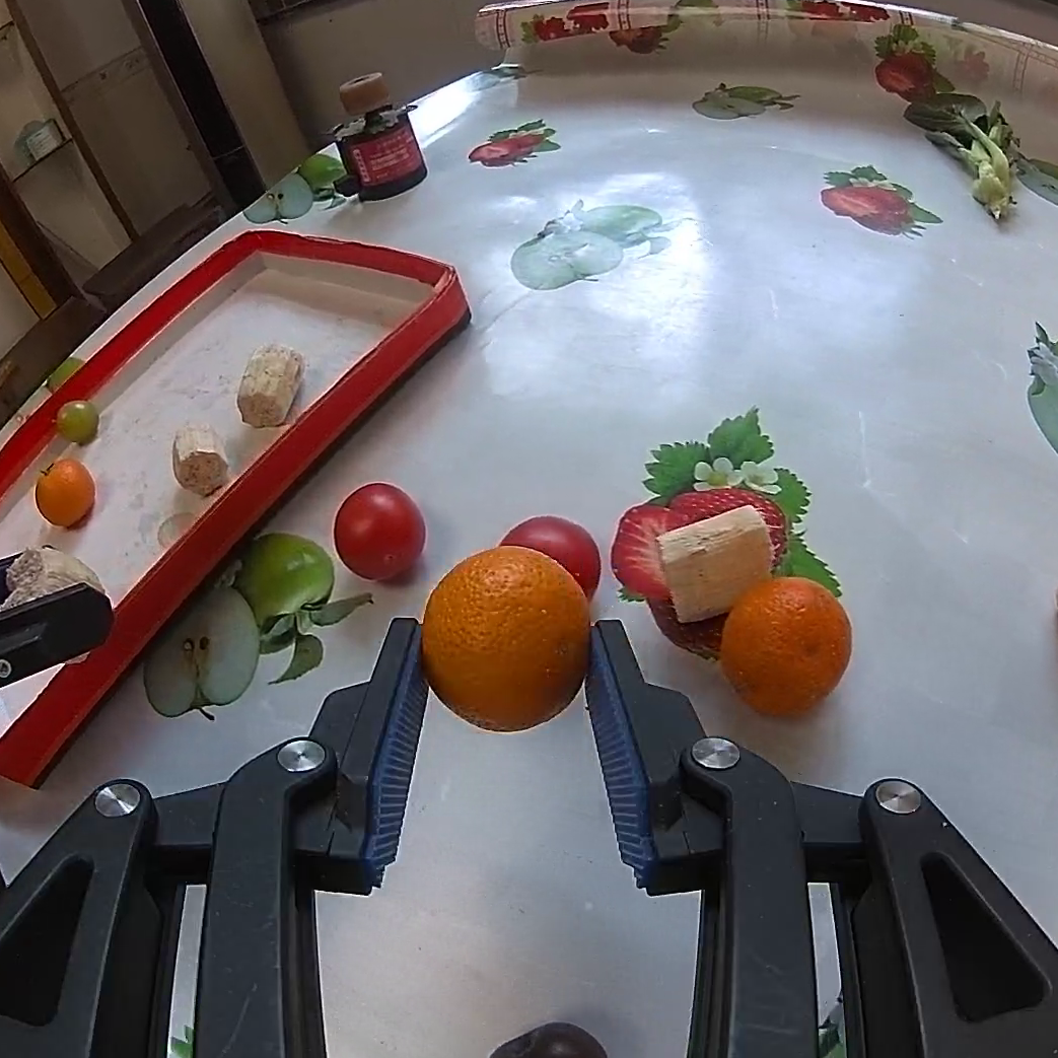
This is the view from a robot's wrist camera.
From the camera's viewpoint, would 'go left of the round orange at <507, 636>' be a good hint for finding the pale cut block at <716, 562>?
no

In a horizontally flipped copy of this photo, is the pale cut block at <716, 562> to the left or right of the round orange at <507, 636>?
left

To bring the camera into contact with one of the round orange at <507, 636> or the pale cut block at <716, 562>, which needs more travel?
the pale cut block

